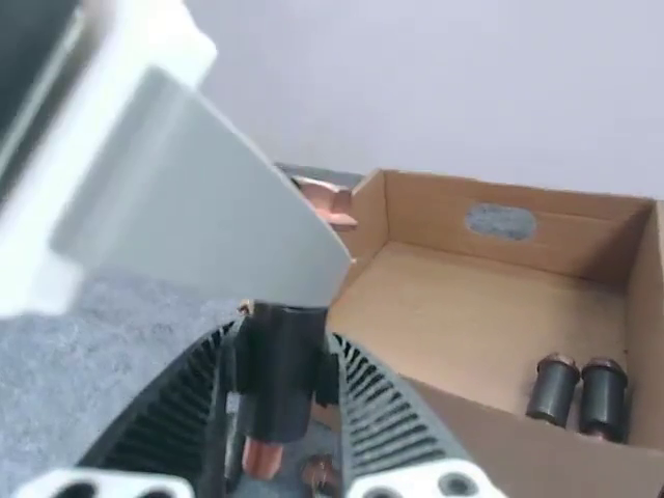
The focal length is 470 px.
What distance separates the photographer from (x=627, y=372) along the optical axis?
25.9 centimetres

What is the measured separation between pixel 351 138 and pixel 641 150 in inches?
10.37

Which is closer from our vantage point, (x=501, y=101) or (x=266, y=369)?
(x=266, y=369)

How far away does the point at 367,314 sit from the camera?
1.053ft

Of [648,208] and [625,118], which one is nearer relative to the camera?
[648,208]

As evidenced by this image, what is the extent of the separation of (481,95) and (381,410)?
1.249 feet

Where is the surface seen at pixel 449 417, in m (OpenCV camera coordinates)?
(0.045, 0.068, 0.189)

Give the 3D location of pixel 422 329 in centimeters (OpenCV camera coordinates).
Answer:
(5.4, 5.2, 30.5)

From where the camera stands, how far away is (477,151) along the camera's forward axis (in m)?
0.438

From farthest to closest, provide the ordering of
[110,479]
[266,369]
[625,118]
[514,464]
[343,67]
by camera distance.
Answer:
[343,67]
[625,118]
[514,464]
[266,369]
[110,479]

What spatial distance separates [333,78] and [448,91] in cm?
12.1

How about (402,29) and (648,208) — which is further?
(402,29)

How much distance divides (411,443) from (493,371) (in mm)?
205

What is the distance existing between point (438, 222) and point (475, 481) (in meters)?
0.300

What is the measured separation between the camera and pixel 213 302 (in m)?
0.384

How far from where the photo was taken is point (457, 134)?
1.444 ft

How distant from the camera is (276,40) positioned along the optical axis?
0.489m

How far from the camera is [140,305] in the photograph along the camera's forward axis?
38.8 centimetres

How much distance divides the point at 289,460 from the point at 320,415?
0.106 feet

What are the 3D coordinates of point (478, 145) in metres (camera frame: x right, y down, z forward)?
(0.130, -0.096, 0.435)

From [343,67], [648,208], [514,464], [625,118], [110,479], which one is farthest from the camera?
[343,67]

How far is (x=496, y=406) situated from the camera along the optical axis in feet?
0.822

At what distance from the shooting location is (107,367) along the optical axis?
0.324 m
